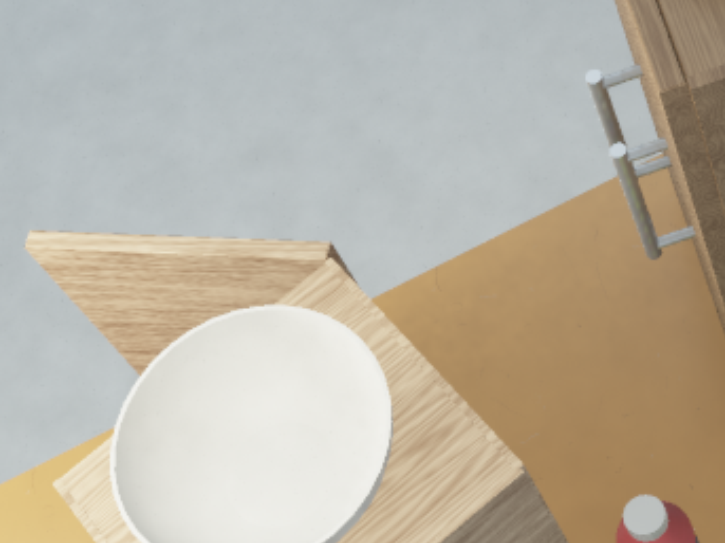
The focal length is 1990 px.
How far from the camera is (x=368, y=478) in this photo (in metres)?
1.206

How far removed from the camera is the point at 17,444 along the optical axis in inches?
109.00

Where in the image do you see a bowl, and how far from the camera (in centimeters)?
[252,442], 126.2 centimeters

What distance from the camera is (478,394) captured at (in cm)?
160.6

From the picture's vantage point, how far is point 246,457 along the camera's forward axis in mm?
1258

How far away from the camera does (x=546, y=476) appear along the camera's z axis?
5.088 feet

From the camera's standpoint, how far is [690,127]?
0.974 meters

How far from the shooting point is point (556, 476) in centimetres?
154.8

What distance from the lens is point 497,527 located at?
122.4cm
